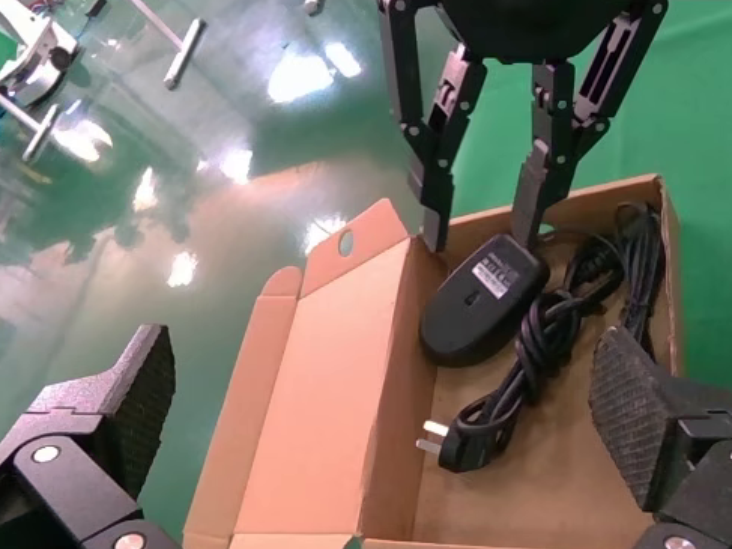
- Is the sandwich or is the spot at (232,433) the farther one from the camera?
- I don't see any sandwich in this image.
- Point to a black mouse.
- (481,298)
